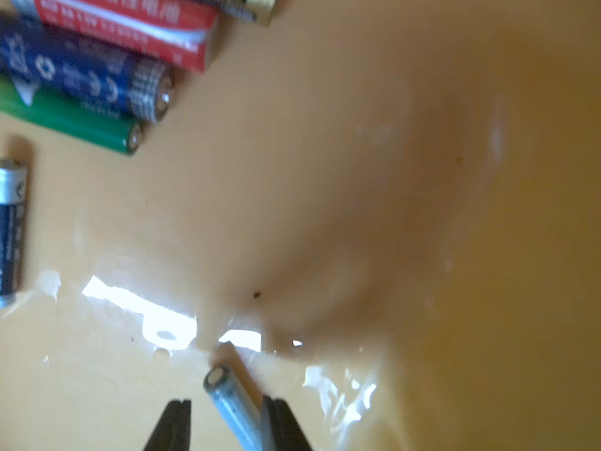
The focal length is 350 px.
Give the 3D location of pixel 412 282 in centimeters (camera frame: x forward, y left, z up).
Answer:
(10.8, -3.0, -1.5)

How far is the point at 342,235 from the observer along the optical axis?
101mm

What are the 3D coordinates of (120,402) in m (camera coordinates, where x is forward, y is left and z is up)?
(0.111, 0.062, -0.057)

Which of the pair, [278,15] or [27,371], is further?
[27,371]

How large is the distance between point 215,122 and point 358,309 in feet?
0.21

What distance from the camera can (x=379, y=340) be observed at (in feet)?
0.37

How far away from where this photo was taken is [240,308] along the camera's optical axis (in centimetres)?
10.5

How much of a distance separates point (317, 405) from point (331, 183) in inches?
2.65

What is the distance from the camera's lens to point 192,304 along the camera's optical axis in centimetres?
10.3

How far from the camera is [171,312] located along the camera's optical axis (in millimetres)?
103

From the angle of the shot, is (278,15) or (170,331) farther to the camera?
(170,331)

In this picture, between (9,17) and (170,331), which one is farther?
(170,331)

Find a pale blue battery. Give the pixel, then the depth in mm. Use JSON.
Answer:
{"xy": [232, 406], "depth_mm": 109}

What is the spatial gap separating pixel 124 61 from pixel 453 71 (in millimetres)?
76

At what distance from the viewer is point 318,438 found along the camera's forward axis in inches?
4.77

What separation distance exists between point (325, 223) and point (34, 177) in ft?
0.28

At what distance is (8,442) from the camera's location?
0.11 m

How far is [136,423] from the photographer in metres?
0.11
